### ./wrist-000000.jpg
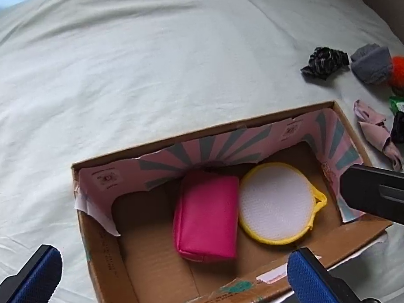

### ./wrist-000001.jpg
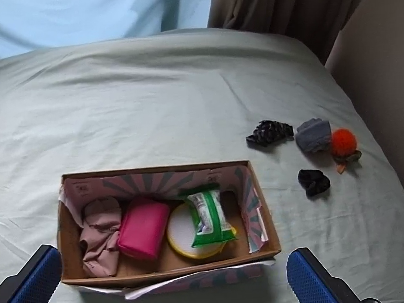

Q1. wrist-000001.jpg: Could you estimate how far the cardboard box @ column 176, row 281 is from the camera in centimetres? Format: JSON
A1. {"answer_cm": 33.4}

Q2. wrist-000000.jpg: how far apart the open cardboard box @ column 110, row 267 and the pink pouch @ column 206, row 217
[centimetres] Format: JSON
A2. {"answer_cm": 11.2}

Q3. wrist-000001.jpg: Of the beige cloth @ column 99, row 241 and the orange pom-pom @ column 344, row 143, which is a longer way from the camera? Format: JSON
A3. {"answer": "orange pom-pom"}

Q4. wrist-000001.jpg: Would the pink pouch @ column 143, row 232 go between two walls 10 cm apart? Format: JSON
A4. {"answer": true}

